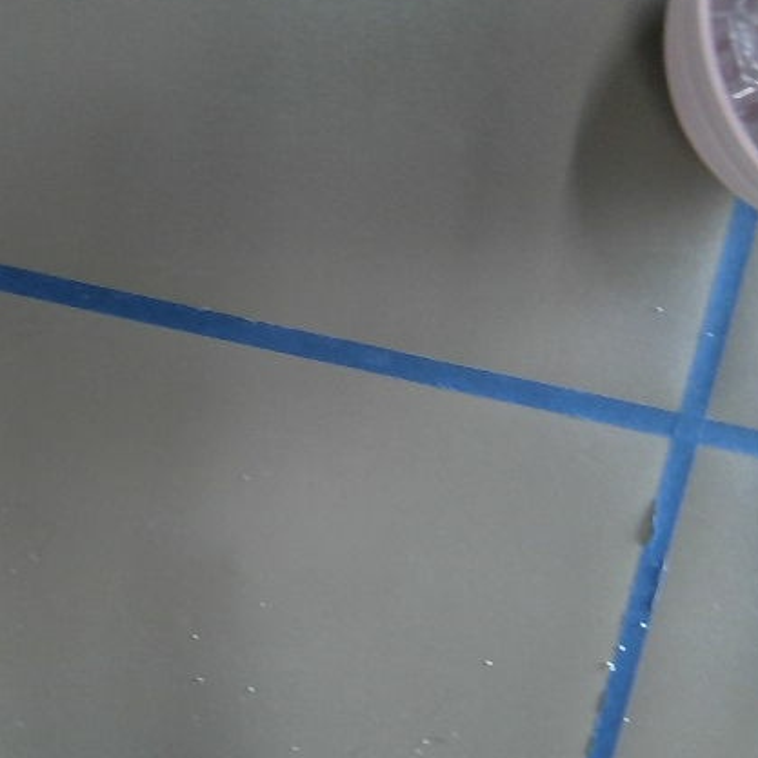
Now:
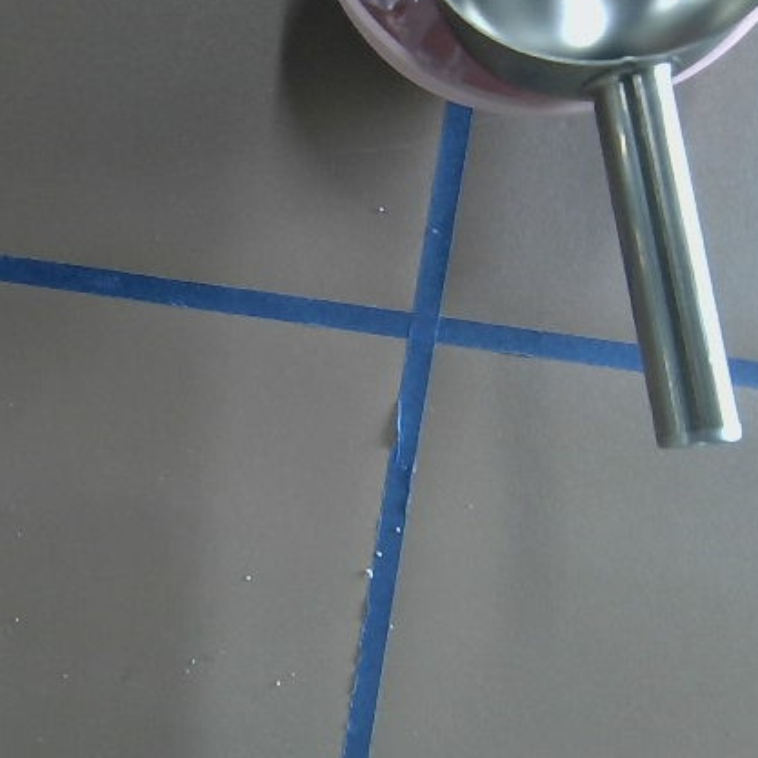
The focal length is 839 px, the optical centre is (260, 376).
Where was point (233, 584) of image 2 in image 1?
[473, 668]
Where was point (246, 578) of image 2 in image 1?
[487, 664]
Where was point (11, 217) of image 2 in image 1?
[286, 286]
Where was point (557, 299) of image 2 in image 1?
out of view
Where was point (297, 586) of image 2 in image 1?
[536, 674]
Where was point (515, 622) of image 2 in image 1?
[746, 722]
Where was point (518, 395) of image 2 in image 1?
out of view
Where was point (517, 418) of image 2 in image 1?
out of view
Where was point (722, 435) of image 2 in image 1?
out of view
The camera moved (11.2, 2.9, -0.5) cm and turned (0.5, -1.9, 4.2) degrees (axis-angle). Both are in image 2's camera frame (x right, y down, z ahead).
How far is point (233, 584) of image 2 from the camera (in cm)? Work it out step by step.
Same point in image 1: (473, 668)
Lens distortion: small
Corrected for the turn = (473, 668) rotated by (-0.5, 1.9, -4.2) degrees = (525, 661)
Parallax in x = 525 - 233 = 292 px
Pixels from centre = 525 - 260 = 265 px
Depth = (focal length * move right - pixels from centre * move ahead) / parallax = (839 * 11.2 - 265 * (-0.5)) / 292 = (9396.8 - (-132.5)) / 292 = 9529.3 / 292 = 32.6 cm
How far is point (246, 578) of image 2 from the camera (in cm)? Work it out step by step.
Same point in image 1: (487, 664)
Lens distortion: small
Corrected for the turn = (487, 664) rotated by (-0.5, 1.9, -4.2) degrees = (539, 656)
Parallax in x = 539 - 246 = 293 px
Pixels from centre = 539 - 260 = 279 px
Depth = (focal length * move right - pixels from centre * move ahead) / parallax = (839 * 11.2 - 279 * (-0.5)) / 293 = (9396.8 - (-139.5)) / 293 = 9536.3 / 293 = 32.5 cm
